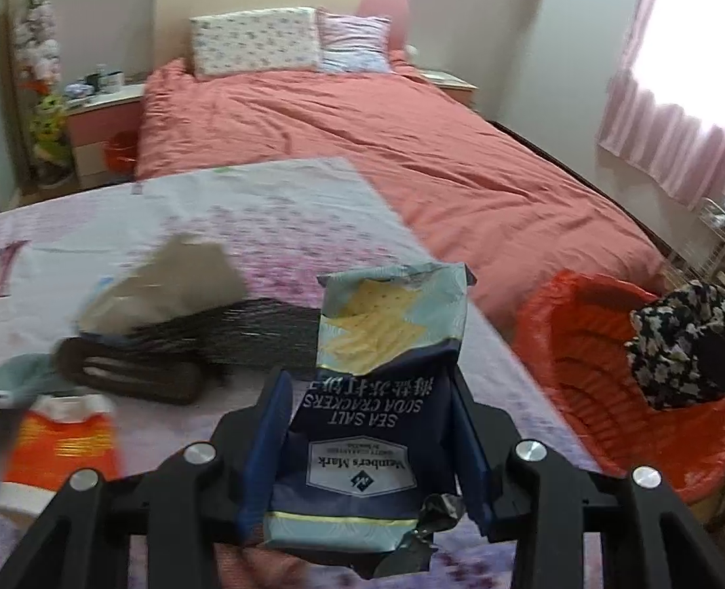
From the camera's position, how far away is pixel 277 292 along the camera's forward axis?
31.9 centimetres

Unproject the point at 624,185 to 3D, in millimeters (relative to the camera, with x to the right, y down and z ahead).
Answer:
(1715, -703, 2164)

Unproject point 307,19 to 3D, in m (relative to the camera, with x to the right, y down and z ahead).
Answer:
(-0.294, -1.440, 1.751)

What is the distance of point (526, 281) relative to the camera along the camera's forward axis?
0.797 metres

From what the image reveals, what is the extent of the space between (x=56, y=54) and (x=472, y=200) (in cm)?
208.4

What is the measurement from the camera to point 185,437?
217 millimetres

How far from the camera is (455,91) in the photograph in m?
2.253

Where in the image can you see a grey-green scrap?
(6, 386)

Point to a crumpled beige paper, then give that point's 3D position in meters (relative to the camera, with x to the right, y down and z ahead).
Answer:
(172, 284), at (-0.119, -0.006, 0.234)

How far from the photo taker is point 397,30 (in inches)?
81.51

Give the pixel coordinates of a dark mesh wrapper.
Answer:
(233, 331)

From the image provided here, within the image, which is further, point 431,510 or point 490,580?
point 490,580

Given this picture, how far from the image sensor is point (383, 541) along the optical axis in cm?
8.1

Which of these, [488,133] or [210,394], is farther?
[488,133]

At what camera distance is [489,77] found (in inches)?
106.87

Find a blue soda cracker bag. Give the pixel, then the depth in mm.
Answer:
[377, 408], 105 mm

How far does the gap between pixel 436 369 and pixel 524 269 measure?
2.566 ft

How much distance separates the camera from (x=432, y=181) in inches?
42.91

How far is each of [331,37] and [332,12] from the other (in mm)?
178

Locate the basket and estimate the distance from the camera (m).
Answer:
(578, 350), 0.467 m

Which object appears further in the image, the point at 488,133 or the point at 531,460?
the point at 488,133

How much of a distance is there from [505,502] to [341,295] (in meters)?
0.091

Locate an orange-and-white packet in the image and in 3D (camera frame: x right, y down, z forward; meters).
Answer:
[60,450], at (-0.160, 0.085, 0.158)
